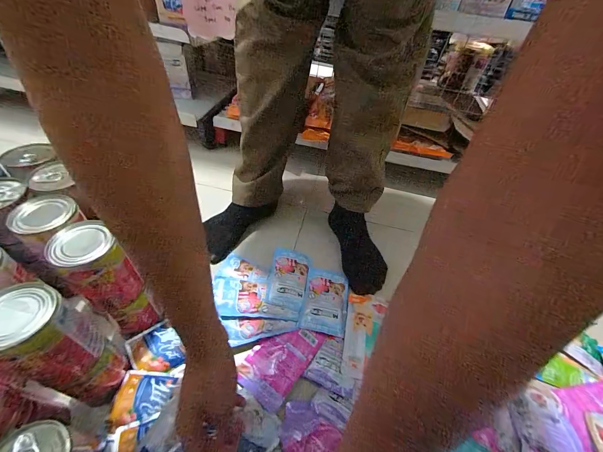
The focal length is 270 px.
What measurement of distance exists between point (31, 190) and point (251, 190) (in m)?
0.351

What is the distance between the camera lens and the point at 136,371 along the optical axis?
0.405 m

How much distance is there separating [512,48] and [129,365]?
138.8 cm

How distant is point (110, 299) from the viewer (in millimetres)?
365

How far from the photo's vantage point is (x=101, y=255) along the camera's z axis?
323 millimetres

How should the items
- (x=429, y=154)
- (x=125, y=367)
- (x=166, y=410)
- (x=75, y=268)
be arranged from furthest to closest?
(x=429, y=154) > (x=125, y=367) > (x=166, y=410) > (x=75, y=268)

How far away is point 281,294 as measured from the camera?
514mm

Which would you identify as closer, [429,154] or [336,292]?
[336,292]

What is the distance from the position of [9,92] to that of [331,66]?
1.363m

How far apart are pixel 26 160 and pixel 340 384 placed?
607 mm

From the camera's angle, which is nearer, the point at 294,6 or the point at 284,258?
the point at 294,6

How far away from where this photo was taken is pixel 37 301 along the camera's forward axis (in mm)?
274

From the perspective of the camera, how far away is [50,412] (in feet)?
1.249

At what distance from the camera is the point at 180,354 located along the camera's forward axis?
17.14 inches

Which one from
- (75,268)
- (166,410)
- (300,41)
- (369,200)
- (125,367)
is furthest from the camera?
(369,200)

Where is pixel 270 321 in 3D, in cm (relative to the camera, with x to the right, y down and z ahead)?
(-5.5, 17.1, 48.0)

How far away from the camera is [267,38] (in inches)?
18.27

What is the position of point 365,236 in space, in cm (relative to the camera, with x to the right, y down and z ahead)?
(14.6, 2.5, 61.8)

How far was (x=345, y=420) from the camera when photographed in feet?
1.291

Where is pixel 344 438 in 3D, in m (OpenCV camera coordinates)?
(0.060, 0.299, 0.379)

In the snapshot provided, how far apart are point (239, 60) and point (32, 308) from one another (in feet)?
1.561

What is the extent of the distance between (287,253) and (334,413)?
0.300 meters

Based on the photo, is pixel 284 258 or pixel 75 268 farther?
pixel 284 258
